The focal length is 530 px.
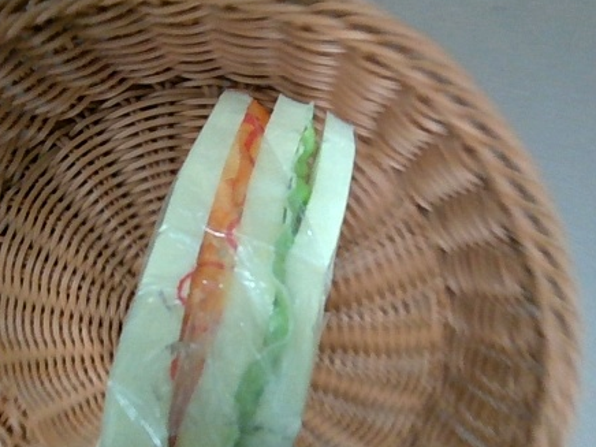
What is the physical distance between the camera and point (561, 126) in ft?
0.77

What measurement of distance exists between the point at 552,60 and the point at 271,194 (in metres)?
0.16

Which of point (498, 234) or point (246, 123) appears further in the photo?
point (498, 234)

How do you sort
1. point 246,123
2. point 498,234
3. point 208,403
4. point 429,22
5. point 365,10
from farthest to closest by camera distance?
point 429,22, point 498,234, point 365,10, point 246,123, point 208,403

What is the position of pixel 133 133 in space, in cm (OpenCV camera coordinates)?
(-7.1, -3.9, 22.4)

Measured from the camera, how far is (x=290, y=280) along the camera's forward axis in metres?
0.12

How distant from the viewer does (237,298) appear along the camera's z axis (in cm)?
11.9

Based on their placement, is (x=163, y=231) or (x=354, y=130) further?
(x=354, y=130)

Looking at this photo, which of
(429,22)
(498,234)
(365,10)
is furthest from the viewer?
(429,22)

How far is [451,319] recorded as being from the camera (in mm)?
233

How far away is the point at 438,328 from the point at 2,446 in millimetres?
202

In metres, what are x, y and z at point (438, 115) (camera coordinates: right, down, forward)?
(0.051, -0.039, 0.194)

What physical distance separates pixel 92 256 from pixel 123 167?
0.146ft

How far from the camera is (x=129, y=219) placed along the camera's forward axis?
0.23 m

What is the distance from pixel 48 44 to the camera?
188 mm

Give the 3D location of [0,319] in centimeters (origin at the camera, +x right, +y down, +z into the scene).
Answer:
(-13.4, 4.3, 23.3)

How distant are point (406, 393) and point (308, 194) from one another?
0.14 meters

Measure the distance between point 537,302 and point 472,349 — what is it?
0.04 metres

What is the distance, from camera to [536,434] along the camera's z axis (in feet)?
0.68

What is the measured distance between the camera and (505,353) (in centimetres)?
21.8

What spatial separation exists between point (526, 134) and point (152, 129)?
6.42 inches

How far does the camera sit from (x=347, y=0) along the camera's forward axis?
18.0 centimetres

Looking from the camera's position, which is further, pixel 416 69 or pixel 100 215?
pixel 100 215
